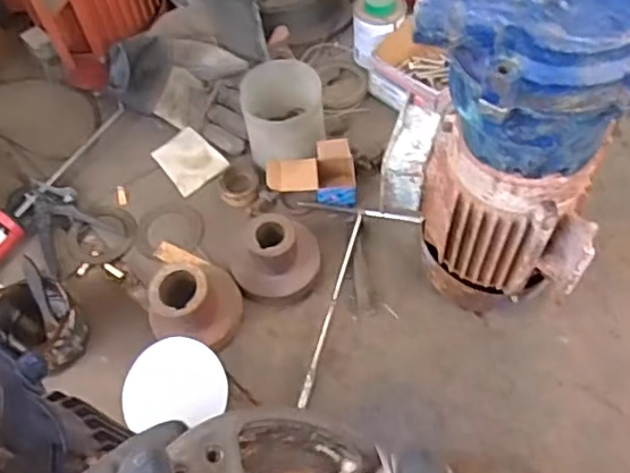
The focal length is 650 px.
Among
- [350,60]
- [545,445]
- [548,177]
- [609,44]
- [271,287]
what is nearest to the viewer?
[609,44]

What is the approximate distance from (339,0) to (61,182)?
0.568m

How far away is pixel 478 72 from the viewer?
0.493 metres

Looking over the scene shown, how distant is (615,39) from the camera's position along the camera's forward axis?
45.0 centimetres

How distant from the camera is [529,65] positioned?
46.4cm

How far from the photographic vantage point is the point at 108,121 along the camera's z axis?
3.392 ft

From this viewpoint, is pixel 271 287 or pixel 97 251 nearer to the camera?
pixel 271 287

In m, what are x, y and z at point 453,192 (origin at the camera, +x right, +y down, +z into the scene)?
(0.143, -0.046, 0.667)

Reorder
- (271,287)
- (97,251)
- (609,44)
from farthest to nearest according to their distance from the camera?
(97,251) → (271,287) → (609,44)

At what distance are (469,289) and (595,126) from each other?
0.290m

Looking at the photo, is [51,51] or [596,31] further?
[51,51]

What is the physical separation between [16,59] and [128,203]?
378mm

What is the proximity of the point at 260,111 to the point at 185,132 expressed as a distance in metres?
0.154

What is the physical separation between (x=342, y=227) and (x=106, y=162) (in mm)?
385

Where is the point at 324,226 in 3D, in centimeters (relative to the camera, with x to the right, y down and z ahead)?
(1.3, -1.4, 91.3)

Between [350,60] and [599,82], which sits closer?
[599,82]

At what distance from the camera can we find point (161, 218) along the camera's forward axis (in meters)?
0.945

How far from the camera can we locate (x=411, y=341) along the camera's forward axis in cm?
82.0

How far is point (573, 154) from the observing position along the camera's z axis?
0.560m

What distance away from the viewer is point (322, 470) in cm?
29.9

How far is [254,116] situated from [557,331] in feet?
1.631

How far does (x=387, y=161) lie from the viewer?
2.235 ft

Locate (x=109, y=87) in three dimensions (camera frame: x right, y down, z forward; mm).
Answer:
(-318, -230, 999)
